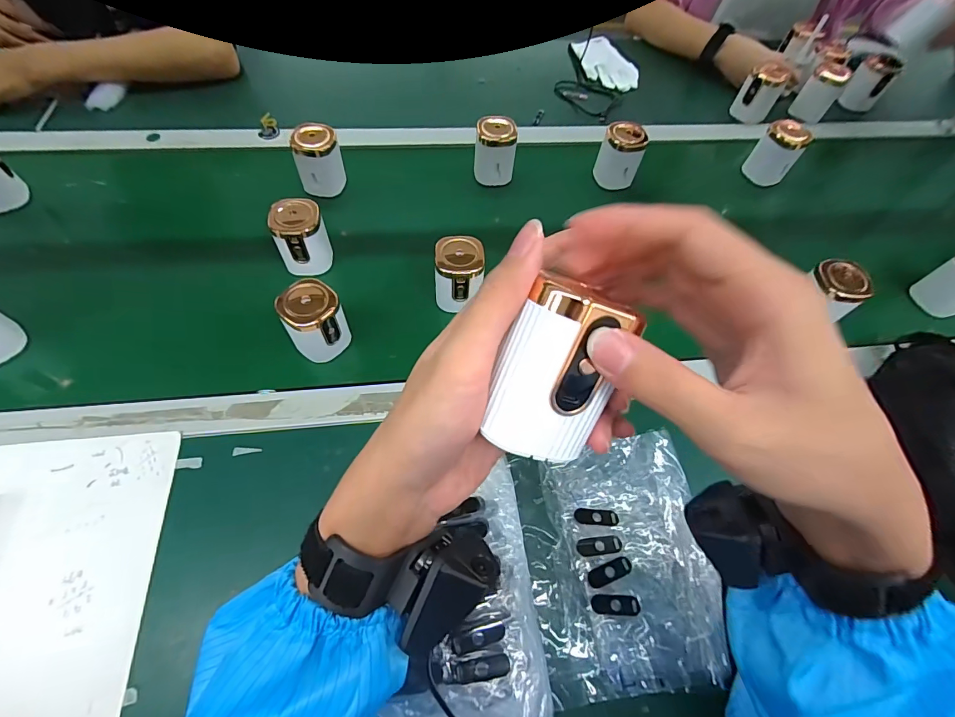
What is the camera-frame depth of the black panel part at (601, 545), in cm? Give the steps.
Edge pixels: (576, 549), (621, 543)
Actual size across the line of sight ≈ 4.1 cm
Size in the image = √((621 − 576)² + (549 − 543)²) = 45 px
Focal length ≈ 430 px
Depth = focal length × actual size ÷ size in the image = 430 × 4.1 ÷ 45 = 39.2 cm
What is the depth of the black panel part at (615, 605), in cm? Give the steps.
Edge pixels: (590, 604), (640, 606)
Actual size across the line of sight ≈ 4.2 cm
Size in the image = √((640 − 590)² + (606 − 604)²) = 50 px
Depth = focal length × actual size ÷ size in the image = 430 × 4.2 ÷ 50 = 36.1 cm
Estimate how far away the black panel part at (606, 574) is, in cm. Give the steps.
Edge pixels: (588, 582), (631, 562)
Actual size across the line of sight ≈ 4.0 cm
Size in the image = √((631 − 588)² + (582 − 562)²) = 47 px
Depth = focal length × actual size ÷ size in the image = 430 × 4.0 ÷ 47 = 36.6 cm
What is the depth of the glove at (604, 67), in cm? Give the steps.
Edge pixels: (578, 41), (630, 91)
Actual size across the line of sight ≈ 13.6 cm
Size in the image = √((630 − 578)² + (91 − 41)²) = 72 px
Depth = focal length × actual size ÷ size in the image = 430 × 13.6 ÷ 72 = 81.2 cm
